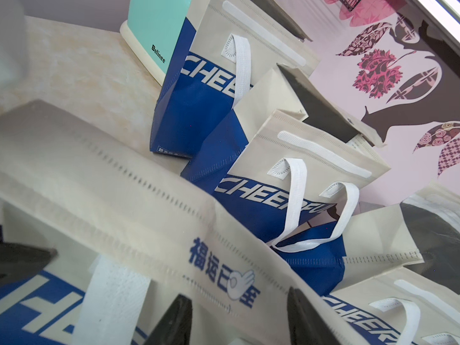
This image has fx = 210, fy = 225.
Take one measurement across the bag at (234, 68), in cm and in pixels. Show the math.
Physical size: about 24.3 cm
Opposite edges: (169, 154), (273, 19)
Size in the image = sqrt((273 - 169)^2 + (154 - 19)^2) = 170 px
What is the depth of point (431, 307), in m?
0.219
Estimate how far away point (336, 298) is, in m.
0.241
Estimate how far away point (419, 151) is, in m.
0.422
